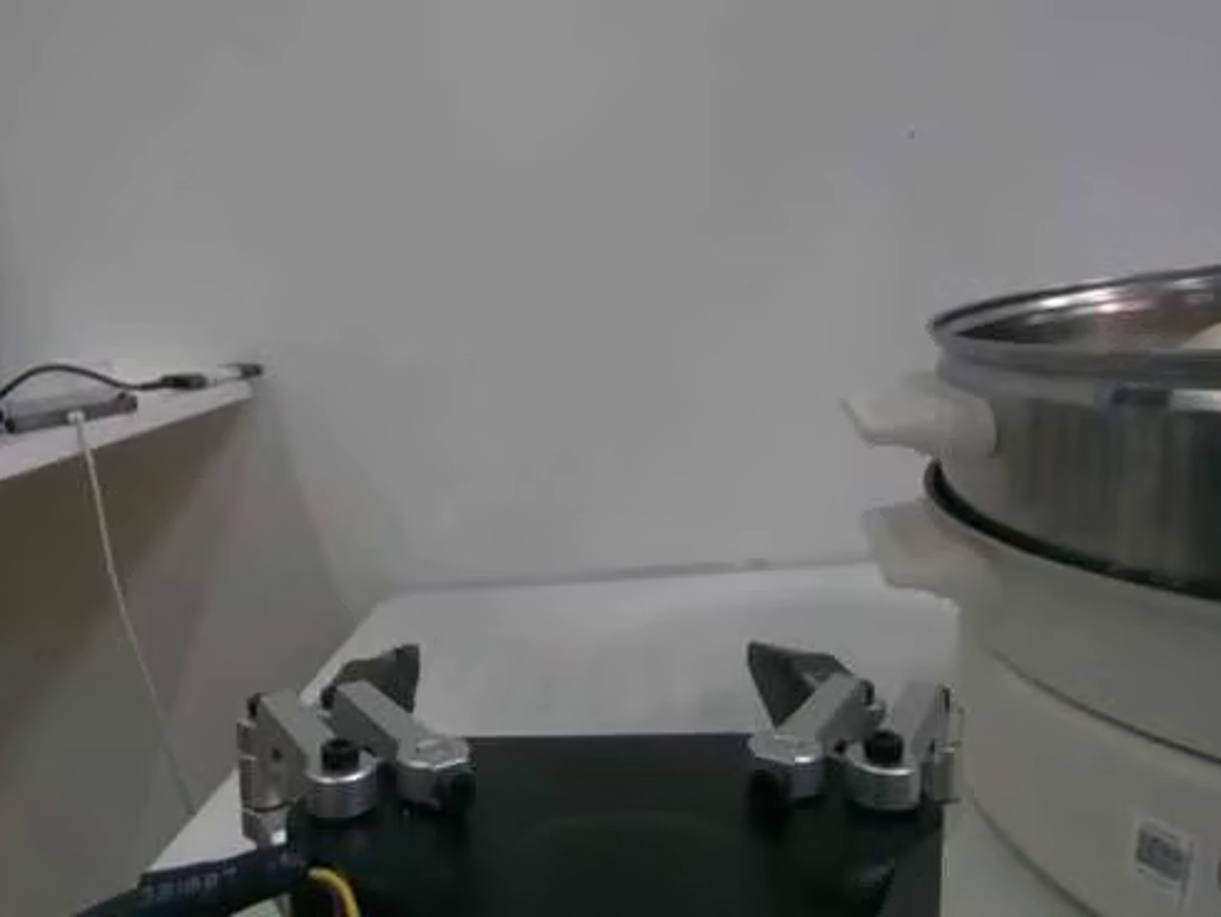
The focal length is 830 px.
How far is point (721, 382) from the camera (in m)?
0.663
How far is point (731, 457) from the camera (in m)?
0.677
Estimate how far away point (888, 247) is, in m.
0.613
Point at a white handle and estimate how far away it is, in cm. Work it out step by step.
Position in the image: (920, 414)
Edges: (848, 416), (992, 416)
Span in the image = 992 - 848 = 144 px
Physical span ~ 5.4 cm
Distance = focal length * physical span / span in the image = 830 * 5.4 / 144 = 31.1 cm
